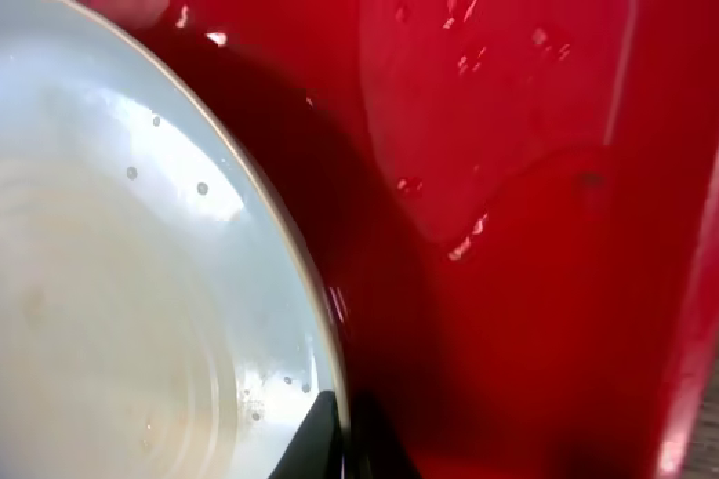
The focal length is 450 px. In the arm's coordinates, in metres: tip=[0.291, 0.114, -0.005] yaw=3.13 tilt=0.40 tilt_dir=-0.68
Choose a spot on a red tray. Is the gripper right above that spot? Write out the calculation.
Red tray: at (508, 145)
Spot straight below the gripper: (351, 401)
Offset right in the picture ≈ 0.029 m
Offset up in the picture ≈ 0.055 m
Picture right, in the arm's axes = (cos(yaw), sin(yaw)) = (cos(3.13), sin(3.13)) = (-1.000, 0.012)
Picture up, in the arm's axes = (-sin(yaw), cos(yaw)) = (-0.012, -1.000)
Move = offset right × picture right + offset up × picture up = 0.029 × (-1.000, 0.012) + 0.055 × (-0.012, -1.000) = (-0.030, -0.055) m
Target = tip + move = (0.291, 0.114) + (-0.030, -0.055) = (0.261, 0.059) m
Length of the move = √((-0.030)² + (-0.055)²) = 0.063 m
Lined up (within 0.02 m)? 0.063 ≥ 0.02, so no
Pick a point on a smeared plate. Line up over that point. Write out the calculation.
Smeared plate: at (97, 225)
Spot straight below the gripper: (351, 401)
Offset right in the picture ≈ -0.064 m
Offset up in the picture ≈ 0.037 m
Picture right, in the arm's axes = (cos(yaw), sin(yaw)) = (cos(3.13), sin(3.13)) = (-1.000, 0.012)
Picture up, in the arm's axes = (-sin(yaw), cos(yaw)) = (-0.012, -1.000)
Move = offset right × picture right + offset up × picture up = -0.064 × (-1.000, 0.012) + 0.037 × (-0.012, -1.000) = (0.064, -0.038) m
Target = tip + move = (0.291, 0.114) + (0.064, -0.038) = (0.355, 0.076) m
Length of the move = √(0.064² + (-0.038)²) = 0.074 m
Already lined up (within 0.02 m)? 0.074 ≥ 0.02, so no
